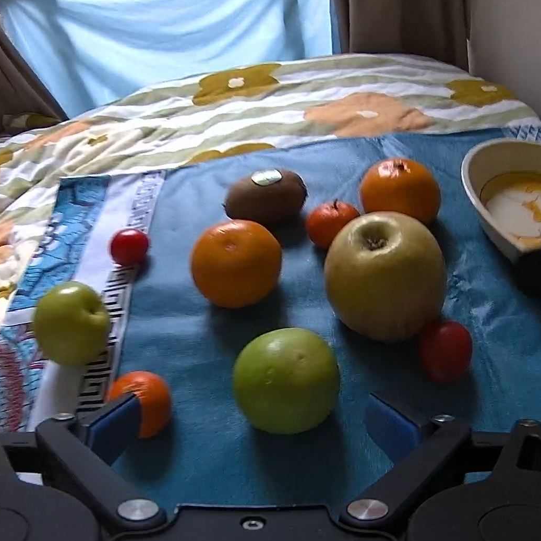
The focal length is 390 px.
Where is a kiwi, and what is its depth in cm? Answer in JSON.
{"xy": [266, 196], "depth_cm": 29.1}
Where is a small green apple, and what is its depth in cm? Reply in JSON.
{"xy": [71, 322], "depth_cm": 22.5}
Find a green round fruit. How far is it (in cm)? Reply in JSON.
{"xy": [286, 387], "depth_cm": 17.4}
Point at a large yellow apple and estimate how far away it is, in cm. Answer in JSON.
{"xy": [385, 274], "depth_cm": 19.1}
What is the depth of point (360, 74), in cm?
96.7
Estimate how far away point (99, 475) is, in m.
0.072
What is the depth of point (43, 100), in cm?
133.6
